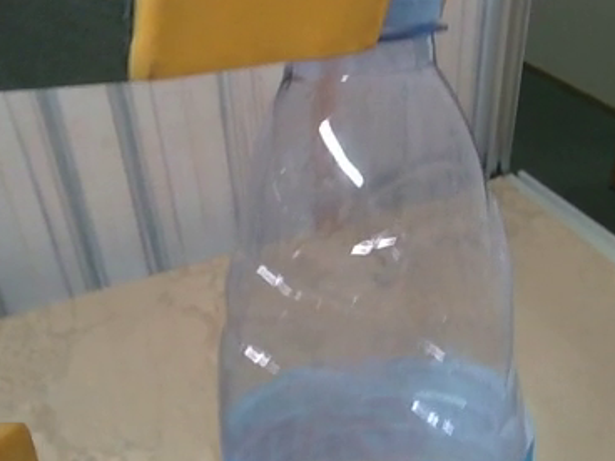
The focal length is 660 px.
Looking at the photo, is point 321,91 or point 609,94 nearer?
point 321,91

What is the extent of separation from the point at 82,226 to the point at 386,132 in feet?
2.245

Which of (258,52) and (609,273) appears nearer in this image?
(258,52)

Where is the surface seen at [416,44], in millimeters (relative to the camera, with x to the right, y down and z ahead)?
(20, -34, 118)

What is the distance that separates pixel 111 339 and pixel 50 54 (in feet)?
1.942

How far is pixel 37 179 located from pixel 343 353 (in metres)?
0.643

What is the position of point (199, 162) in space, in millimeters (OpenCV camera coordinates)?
(-124, -79, 766)

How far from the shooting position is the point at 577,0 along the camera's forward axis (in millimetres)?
2516

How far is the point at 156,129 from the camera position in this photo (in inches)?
28.54

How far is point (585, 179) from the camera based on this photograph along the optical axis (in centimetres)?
219.1

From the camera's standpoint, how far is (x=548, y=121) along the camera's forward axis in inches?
101.77

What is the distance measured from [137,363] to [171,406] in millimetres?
67

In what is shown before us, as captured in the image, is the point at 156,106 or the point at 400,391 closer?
the point at 400,391

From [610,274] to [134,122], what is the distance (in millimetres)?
537

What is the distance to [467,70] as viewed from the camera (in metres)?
0.832

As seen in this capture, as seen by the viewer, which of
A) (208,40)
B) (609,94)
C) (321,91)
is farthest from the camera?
(609,94)

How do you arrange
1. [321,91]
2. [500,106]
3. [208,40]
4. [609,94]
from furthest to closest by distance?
1. [609,94]
2. [500,106]
3. [321,91]
4. [208,40]

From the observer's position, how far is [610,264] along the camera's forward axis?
27.84 inches

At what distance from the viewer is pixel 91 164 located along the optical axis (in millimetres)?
718

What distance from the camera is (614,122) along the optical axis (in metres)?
2.530

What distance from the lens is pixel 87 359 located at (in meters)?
0.638

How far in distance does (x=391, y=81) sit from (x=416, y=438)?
0.234 ft

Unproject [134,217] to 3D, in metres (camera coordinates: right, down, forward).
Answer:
(-0.199, -0.015, 0.770)
